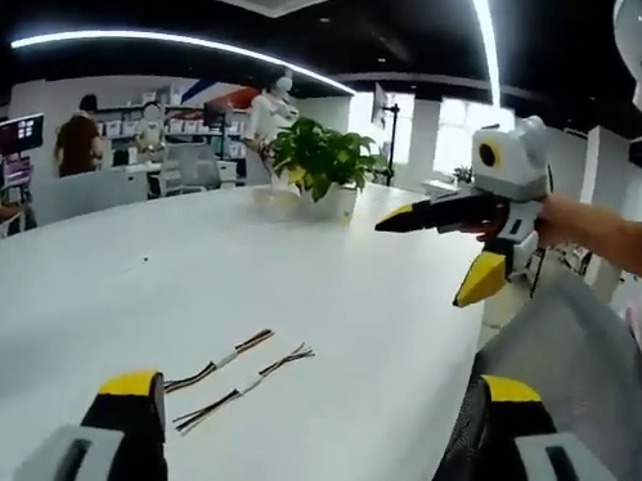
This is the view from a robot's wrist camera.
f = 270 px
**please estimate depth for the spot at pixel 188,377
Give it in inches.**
Roughly 9.5 in from the viewpoint.

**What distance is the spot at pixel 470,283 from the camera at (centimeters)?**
The spot at pixel 470,283 sits about 16.2 cm away.

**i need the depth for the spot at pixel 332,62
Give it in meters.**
Somewhere near 4.679 m.

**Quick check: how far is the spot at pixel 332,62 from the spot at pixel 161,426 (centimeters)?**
About 592.6 cm.

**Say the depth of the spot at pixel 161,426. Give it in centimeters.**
I'd say 7.0 cm.

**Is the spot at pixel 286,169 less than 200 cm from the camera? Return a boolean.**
true

